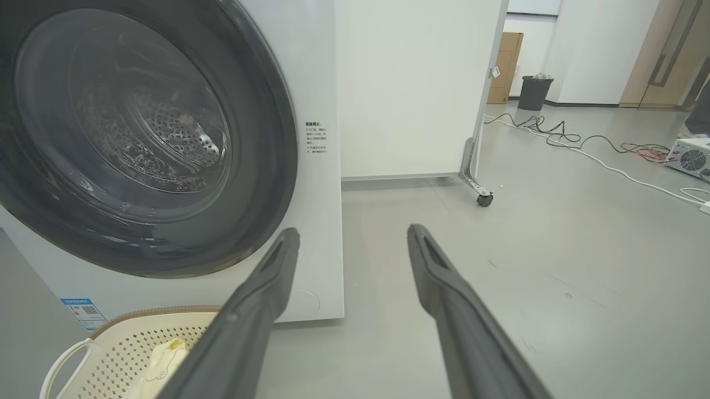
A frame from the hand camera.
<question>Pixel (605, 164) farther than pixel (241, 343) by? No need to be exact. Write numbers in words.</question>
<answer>One hundred forty-four centimetres.</answer>
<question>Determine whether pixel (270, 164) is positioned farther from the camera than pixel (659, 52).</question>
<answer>No.</answer>
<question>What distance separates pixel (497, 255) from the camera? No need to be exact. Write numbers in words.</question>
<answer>Eighty-six centimetres.</answer>
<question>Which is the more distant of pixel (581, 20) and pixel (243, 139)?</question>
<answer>Pixel (581, 20).</answer>
